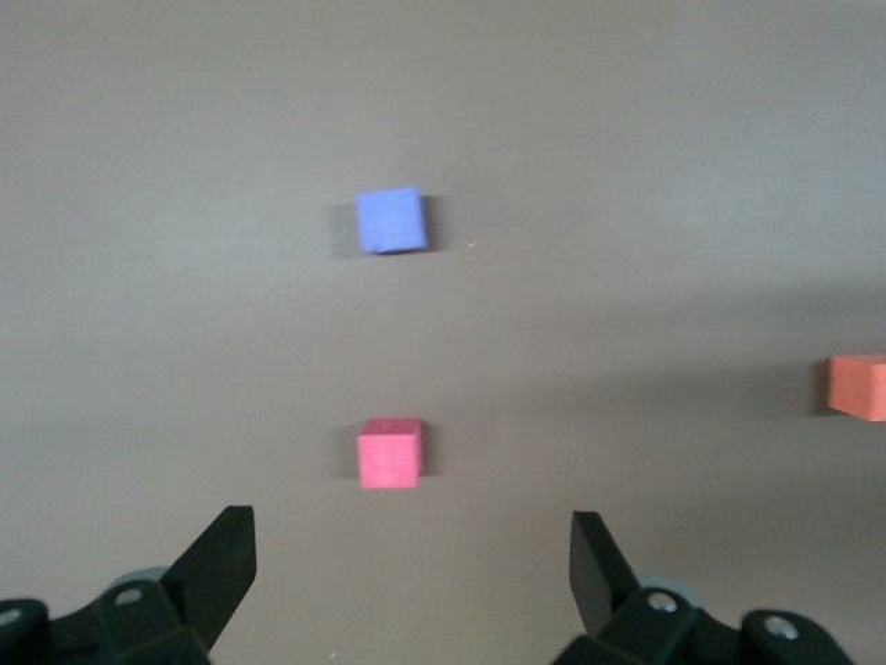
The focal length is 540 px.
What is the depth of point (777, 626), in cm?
9.6
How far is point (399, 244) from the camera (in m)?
0.54
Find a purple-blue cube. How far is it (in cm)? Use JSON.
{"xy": [389, 220], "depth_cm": 53.2}
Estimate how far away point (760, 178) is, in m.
0.57
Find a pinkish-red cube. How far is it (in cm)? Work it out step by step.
Pixel: (389, 455)
Edges: (389, 419), (389, 488)
Apparent span = 488 - 419 = 69 px
Physical span ~ 7.6 cm
Distance from the camera = focal length * physical span / apparent span = 540 * 7.6 / 69 = 59.5 cm
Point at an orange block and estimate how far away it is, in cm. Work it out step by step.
Pixel: (859, 387)
Edges: (856, 355), (856, 416)
Apparent span = 416 - 355 = 61 px
Physical span ~ 6.5 cm
Distance from the camera = focal length * physical span / apparent span = 540 * 6.5 / 61 = 57.5 cm
